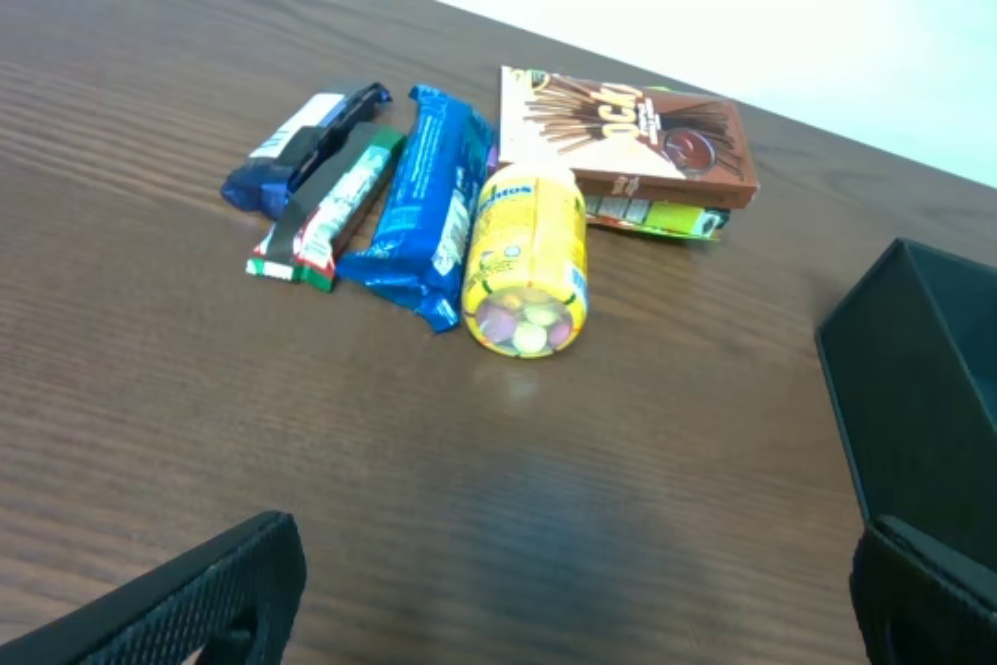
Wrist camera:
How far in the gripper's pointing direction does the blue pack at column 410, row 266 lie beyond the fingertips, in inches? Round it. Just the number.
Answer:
7
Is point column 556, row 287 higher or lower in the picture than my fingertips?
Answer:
Higher.
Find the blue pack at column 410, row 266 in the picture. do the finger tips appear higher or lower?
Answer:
Lower.
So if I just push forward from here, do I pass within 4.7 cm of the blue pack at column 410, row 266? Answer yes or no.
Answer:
No.
